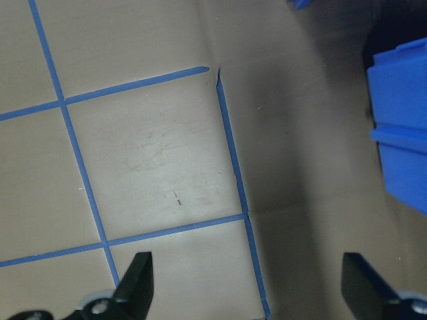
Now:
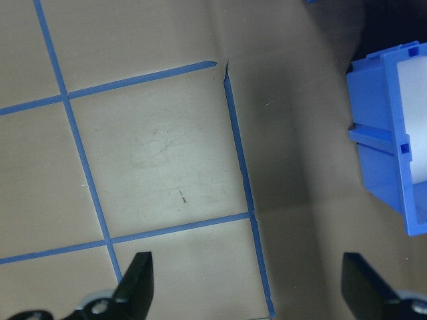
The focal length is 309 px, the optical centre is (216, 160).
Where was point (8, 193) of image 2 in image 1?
[7, 197]
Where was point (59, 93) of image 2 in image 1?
[57, 99]
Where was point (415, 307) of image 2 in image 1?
on the gripper
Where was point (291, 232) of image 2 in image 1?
[284, 233]
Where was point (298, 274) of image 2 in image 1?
[292, 274]
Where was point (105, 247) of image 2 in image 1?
[101, 249]
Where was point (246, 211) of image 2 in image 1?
[240, 212]
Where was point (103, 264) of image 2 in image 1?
[100, 266]
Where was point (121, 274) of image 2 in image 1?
[119, 275]
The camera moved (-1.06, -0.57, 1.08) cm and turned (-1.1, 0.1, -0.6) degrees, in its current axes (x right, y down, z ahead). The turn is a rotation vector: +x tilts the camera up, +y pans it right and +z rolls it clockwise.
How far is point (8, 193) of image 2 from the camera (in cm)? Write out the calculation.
Match in image 1: (7, 197)
Lens distortion: small
Corrected for the turn = (7, 197) rotated by (1.1, -0.1, 0.6) degrees = (6, 189)
Disparity in y = 189 - 193 = -4 px, too small to triangulate
Depth by eye ≈ 49.6 cm
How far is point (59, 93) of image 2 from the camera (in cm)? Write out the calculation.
Match in image 1: (57, 99)
Lens distortion: small
Corrected for the turn = (57, 99) rotated by (1.1, -0.1, 0.6) degrees = (56, 91)
Disparity in x = 56 - 59 = -3 px, too small to triangulate
Depth by eye ≈ 46.0 cm
